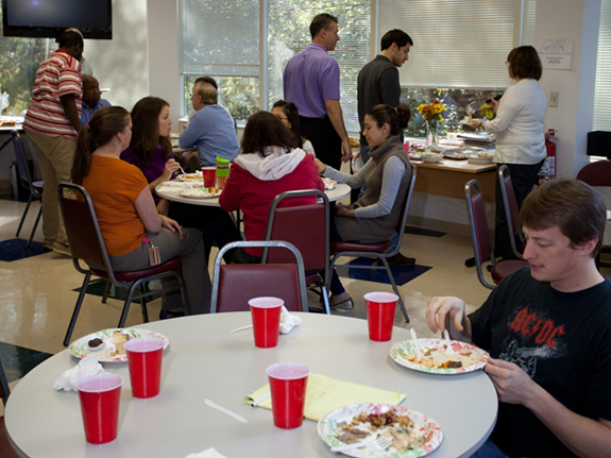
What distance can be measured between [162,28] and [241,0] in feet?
3.24

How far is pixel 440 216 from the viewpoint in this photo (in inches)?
235

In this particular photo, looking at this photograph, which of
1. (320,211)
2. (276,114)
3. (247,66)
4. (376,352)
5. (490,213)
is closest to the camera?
(376,352)

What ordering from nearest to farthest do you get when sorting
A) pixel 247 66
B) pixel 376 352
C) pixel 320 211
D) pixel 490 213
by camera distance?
1. pixel 376 352
2. pixel 320 211
3. pixel 490 213
4. pixel 247 66

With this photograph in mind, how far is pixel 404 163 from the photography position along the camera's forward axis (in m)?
3.75

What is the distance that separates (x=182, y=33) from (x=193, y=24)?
17 cm

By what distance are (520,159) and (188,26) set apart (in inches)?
180

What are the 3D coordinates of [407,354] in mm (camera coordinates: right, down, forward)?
(241, 296, 1584)

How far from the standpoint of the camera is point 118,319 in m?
3.84

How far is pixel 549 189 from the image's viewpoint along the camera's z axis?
1583mm

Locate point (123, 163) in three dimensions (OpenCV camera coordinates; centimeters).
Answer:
(-83, -30, 310)

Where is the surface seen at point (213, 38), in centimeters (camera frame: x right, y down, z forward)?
(-104, -215, 764)

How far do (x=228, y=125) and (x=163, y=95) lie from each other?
346 centimetres

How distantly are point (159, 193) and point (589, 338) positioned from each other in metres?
2.72

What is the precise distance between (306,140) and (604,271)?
224 centimetres

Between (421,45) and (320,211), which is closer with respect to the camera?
(320,211)

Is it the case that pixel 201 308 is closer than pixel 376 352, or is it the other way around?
pixel 376 352

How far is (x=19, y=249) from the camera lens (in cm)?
536

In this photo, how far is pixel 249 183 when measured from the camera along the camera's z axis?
3265mm

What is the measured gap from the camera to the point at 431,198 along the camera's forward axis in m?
6.02

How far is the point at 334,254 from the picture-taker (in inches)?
150

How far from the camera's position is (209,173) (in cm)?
378

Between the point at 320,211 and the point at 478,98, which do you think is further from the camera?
the point at 478,98
